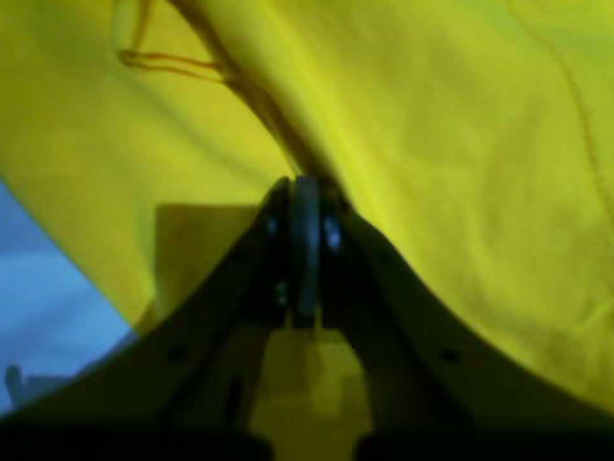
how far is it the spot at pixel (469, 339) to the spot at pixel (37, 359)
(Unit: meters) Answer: Estimated: 0.14 m.
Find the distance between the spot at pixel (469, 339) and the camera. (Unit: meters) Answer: The spot at pixel (469, 339) sits about 0.06 m away.
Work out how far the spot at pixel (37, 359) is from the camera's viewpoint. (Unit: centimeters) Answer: Looks like 12 cm.
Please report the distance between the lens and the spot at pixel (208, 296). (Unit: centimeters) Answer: Somewhere near 7 cm.
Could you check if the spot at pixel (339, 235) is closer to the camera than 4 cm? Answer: no
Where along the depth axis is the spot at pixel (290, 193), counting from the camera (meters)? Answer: 0.10 m, roughly.
